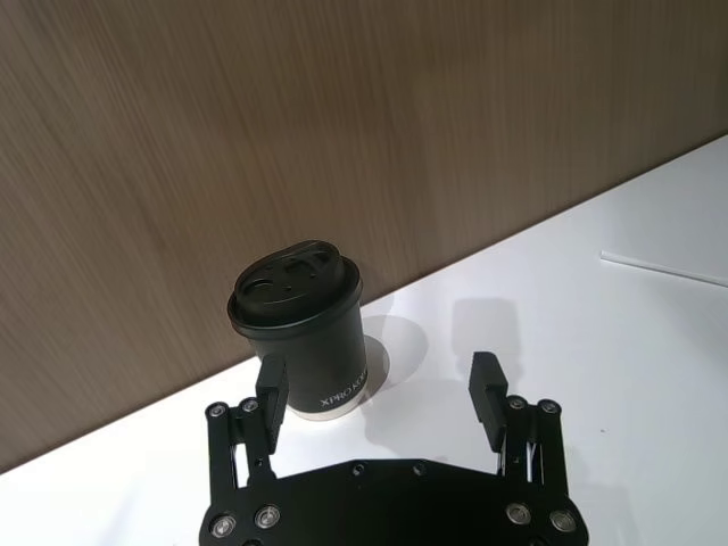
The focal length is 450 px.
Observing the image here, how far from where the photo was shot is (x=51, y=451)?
35.0cm

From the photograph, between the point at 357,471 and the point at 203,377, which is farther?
the point at 203,377

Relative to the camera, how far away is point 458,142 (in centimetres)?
41.5

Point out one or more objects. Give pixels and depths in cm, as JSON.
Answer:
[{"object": "cup", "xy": [298, 330], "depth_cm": 26.1}, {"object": "straw", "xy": [666, 267], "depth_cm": 38.2}]

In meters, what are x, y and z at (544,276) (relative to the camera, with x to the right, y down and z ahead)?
(0.166, 0.001, 0.410)

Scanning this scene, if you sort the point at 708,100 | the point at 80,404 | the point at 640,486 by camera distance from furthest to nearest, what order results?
1. the point at 708,100
2. the point at 80,404
3. the point at 640,486

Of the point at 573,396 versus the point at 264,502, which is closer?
the point at 264,502

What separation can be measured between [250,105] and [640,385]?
1.070 feet

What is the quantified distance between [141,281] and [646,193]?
0.526 meters

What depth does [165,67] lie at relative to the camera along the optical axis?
29.0cm

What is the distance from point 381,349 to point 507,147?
239mm

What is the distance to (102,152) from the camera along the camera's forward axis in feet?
0.961

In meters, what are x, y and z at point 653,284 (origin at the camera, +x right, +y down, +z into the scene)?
(0.241, 0.008, 0.368)

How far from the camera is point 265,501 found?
0.376 ft

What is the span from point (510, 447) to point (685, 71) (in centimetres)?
57.2

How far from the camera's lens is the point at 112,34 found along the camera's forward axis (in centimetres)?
27.2

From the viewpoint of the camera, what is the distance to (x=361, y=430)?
30.2 cm

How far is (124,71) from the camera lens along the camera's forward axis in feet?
0.923
